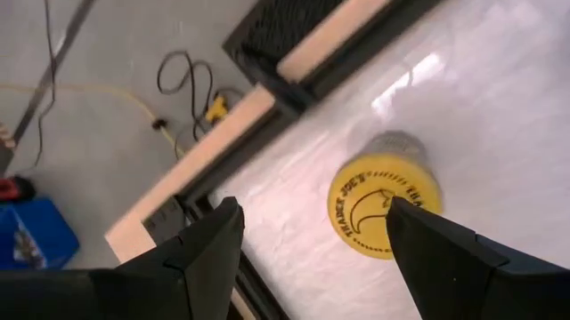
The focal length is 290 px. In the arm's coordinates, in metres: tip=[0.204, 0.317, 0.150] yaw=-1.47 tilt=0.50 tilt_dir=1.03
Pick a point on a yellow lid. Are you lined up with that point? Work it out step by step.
Yellow lid: at (378, 177)
Spot straight below the gripper: (330, 202)
Offset right in the image: about 0.021 m
Offset up in the image: about 0.012 m
Image right, in the arm's axes = (cos(yaw), sin(yaw)) = (cos(-1.47), sin(-1.47)) = (0.101, -0.995)
Image up, in the arm's axes = (-sin(yaw), cos(yaw)) = (0.995, 0.101)
Move = offset right * image right + offset up * image up = 0.021 * (0.101, -0.995) + 0.012 * (0.995, 0.101) = (0.014, -0.020) m
Target = tip + move = (0.204, 0.317) + (0.014, -0.020) = (0.218, 0.297) m
Length of the move = sqrt(0.014^2 + (-0.020)^2) = 0.024 m
Lined up (within 0.02 m)? 0.024 >= 0.02, so no
